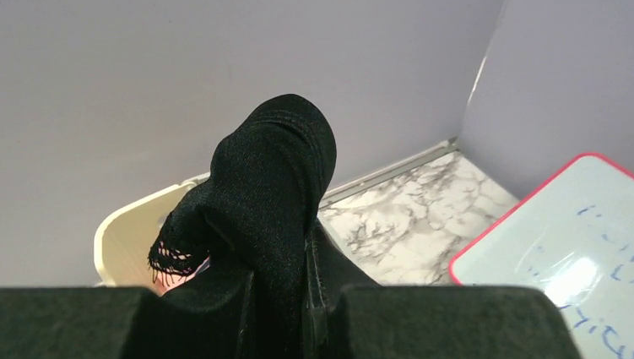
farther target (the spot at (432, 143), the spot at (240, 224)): spot at (432, 143)
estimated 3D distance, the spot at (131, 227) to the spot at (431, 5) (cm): 57
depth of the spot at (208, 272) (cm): 9
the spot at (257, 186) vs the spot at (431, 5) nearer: spot at (257, 186)
